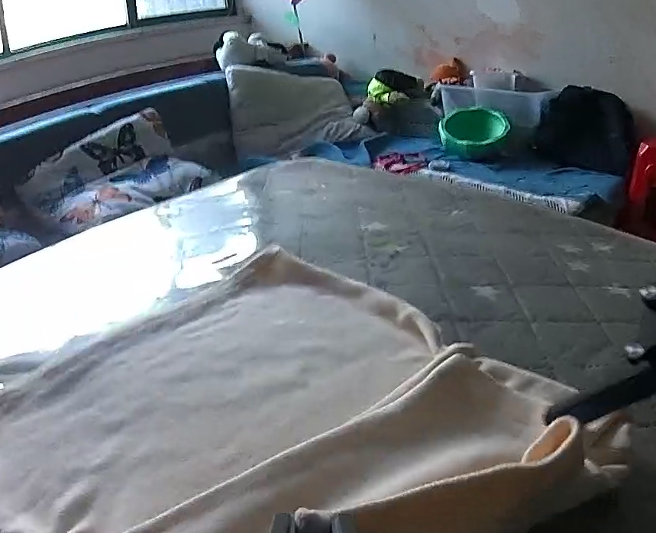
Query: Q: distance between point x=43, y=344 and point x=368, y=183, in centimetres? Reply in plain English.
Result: About 41.4 centimetres, straight-line.
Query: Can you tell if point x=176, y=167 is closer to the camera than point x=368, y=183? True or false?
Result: False.
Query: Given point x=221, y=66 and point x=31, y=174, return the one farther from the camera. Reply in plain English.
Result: The more distant is point x=221, y=66.
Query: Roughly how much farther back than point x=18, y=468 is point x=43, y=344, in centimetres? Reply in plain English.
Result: By about 12.9 centimetres.
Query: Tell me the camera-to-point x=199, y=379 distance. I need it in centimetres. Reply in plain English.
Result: Around 32.5 centimetres.
